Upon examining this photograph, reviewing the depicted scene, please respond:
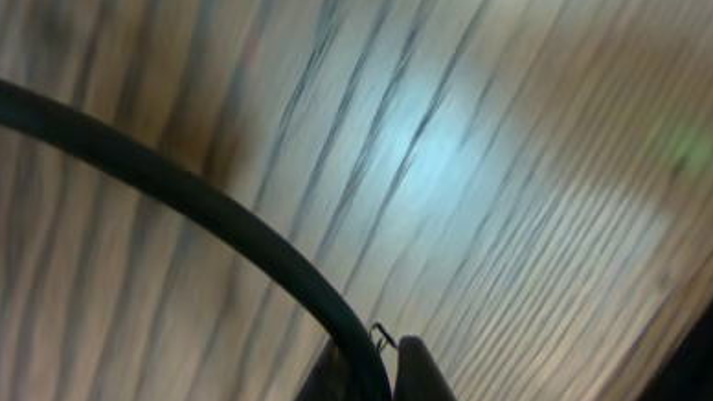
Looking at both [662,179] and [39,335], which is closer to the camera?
[39,335]

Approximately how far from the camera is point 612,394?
20.6cm

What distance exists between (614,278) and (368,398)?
0.418 feet

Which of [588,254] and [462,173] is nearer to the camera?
[462,173]

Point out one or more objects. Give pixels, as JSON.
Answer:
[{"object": "cord", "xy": [142, 168]}]

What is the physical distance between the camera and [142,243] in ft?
0.41

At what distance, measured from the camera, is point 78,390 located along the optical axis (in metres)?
0.14

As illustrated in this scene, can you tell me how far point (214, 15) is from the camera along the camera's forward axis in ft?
0.35

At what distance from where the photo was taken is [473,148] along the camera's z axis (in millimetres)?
139

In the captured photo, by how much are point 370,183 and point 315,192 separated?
0.042 ft

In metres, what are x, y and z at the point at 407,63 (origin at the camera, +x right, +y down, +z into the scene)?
(0.011, -0.029, 0.124)

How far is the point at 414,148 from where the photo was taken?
13.4 centimetres

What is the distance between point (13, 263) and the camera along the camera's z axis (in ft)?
0.39

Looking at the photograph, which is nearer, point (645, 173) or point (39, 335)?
point (39, 335)

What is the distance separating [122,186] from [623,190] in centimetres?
12.7

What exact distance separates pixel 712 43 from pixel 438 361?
0.368 ft

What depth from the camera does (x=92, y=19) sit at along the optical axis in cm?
10.3

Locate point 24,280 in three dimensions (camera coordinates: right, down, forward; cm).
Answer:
(-6.5, 1.5, 12.3)
